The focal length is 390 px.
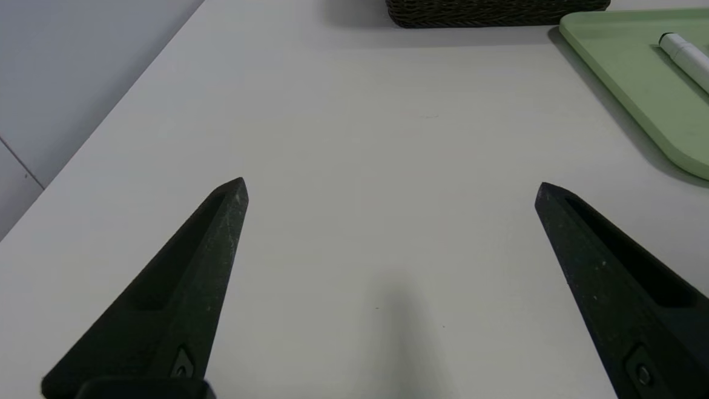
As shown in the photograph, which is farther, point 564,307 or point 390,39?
point 390,39

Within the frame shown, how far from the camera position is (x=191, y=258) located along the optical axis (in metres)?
0.09

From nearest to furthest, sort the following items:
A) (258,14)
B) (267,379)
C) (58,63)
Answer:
(267,379)
(58,63)
(258,14)

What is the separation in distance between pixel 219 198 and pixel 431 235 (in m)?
0.15

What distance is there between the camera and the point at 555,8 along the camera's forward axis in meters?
0.41

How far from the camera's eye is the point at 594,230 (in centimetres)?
9.5

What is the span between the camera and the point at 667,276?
0.260 feet

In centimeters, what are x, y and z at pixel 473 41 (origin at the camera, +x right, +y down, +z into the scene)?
(12.5, -16.6, 41.0)

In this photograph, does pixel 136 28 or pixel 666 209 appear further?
pixel 136 28

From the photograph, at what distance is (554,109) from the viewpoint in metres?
0.31

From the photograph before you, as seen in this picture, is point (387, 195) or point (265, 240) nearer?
point (265, 240)

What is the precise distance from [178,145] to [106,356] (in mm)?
267

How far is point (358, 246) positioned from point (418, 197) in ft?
0.18

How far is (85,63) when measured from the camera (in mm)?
333

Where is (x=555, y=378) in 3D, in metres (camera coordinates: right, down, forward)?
(0.087, 0.078, 0.166)

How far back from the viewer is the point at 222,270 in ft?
0.33

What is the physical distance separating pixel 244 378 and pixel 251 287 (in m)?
0.05

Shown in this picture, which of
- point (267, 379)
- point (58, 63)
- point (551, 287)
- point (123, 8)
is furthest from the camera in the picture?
point (123, 8)

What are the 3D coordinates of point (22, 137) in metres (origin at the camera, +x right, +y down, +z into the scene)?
(-0.231, -0.043, 0.273)

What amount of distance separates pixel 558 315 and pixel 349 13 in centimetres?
42.6

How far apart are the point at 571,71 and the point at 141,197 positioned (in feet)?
1.23

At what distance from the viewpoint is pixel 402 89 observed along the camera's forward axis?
1.135 ft

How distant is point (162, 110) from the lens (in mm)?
342
